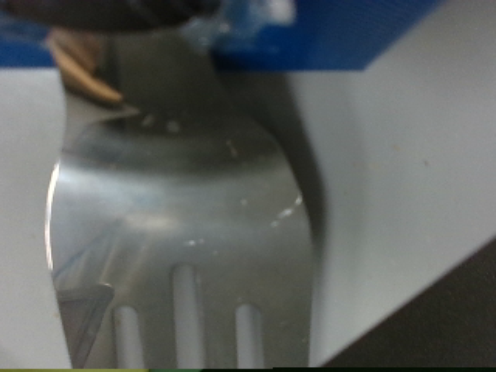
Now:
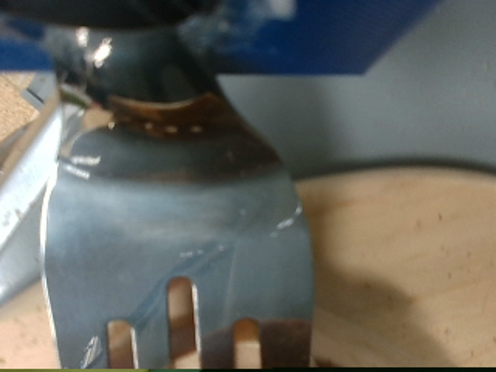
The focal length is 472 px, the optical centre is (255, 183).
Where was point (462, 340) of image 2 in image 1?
out of view
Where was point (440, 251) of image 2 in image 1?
out of view
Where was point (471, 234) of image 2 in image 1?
out of view
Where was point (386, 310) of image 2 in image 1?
out of view
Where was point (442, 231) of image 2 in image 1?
out of view
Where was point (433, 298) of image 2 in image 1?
out of view
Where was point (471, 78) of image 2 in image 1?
out of view
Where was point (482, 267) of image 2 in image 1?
out of view
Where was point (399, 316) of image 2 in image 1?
out of view
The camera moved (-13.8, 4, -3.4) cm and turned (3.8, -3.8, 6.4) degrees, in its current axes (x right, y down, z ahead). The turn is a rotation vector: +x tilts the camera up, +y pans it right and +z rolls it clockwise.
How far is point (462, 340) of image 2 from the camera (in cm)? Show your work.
Match in image 1: out of view, so can't triangulate
Depth by eye ≈ 12.3 cm
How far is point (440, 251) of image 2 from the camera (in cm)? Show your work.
Match in image 1: out of view, so can't triangulate
Depth by eye ≈ 11.5 cm
